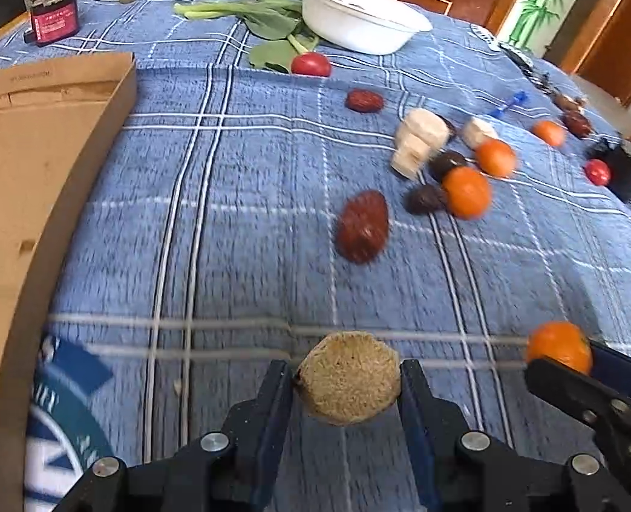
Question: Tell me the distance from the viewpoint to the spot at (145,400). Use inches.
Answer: About 5.3 inches from the camera.

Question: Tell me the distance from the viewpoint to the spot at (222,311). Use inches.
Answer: About 6.5 inches from the camera.

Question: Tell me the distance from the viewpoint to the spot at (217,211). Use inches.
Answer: About 7.8 inches from the camera.

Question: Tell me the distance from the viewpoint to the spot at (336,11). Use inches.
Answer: About 11.5 inches from the camera.

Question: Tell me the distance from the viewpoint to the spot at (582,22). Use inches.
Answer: About 26.4 inches from the camera.

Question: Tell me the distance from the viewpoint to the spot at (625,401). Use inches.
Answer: About 3.8 inches from the camera.

